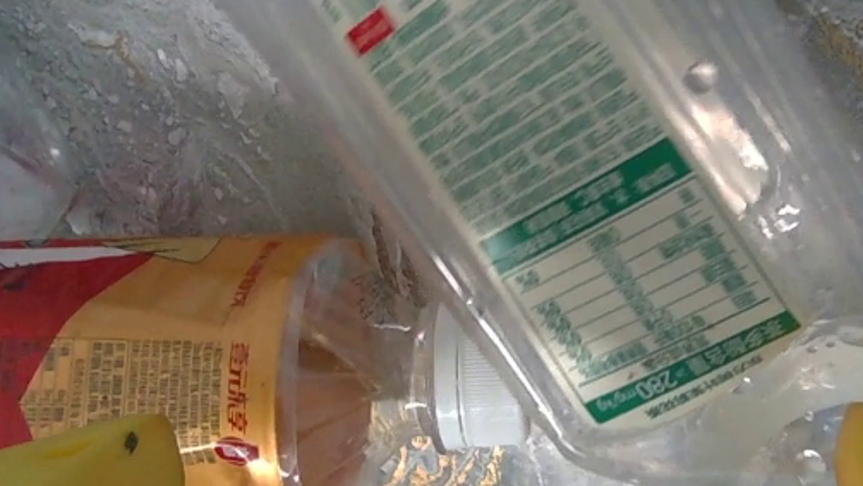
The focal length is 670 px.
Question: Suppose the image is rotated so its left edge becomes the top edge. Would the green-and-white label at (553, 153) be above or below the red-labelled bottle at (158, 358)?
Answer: below

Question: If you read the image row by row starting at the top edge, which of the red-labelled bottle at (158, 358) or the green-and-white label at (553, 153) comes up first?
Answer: the green-and-white label

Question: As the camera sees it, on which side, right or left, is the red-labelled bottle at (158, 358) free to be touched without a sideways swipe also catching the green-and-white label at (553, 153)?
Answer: left

